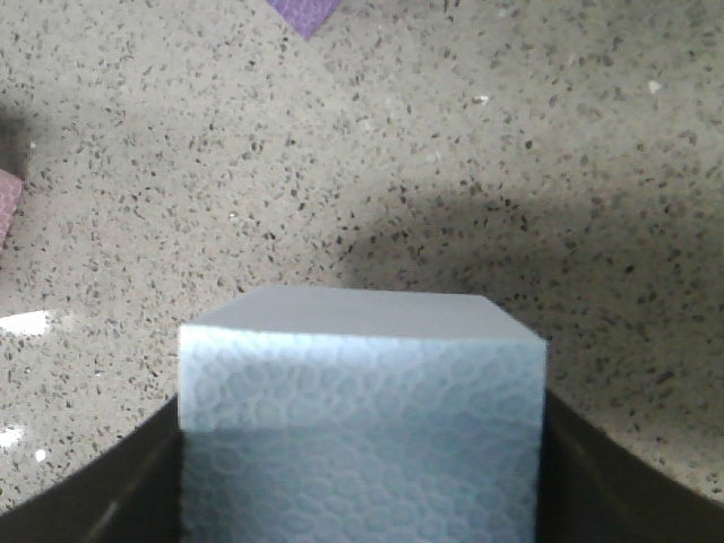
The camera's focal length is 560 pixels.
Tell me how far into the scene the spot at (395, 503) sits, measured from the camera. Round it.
4 inches.

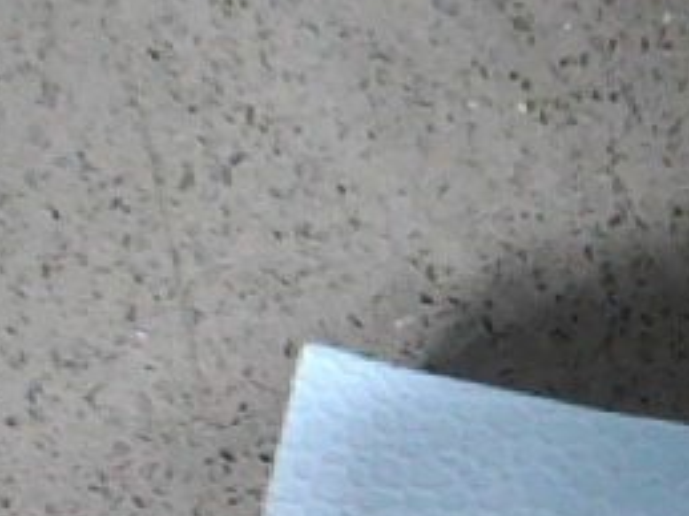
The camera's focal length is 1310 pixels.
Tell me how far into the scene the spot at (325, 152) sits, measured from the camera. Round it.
10 inches.

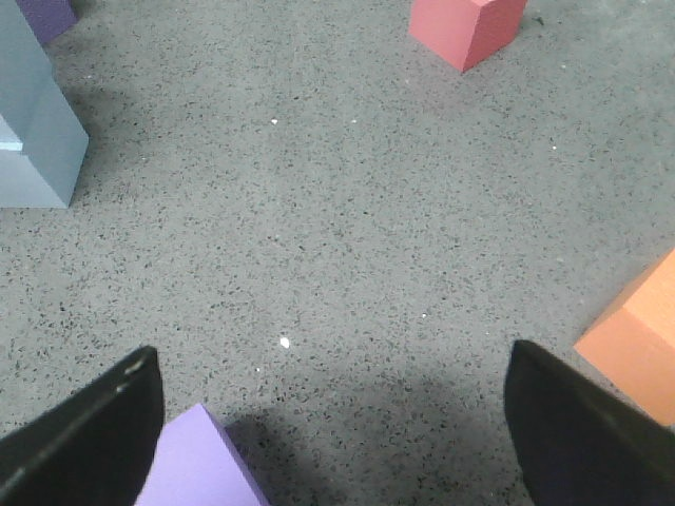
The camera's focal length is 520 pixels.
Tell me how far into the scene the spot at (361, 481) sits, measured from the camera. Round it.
10 inches.

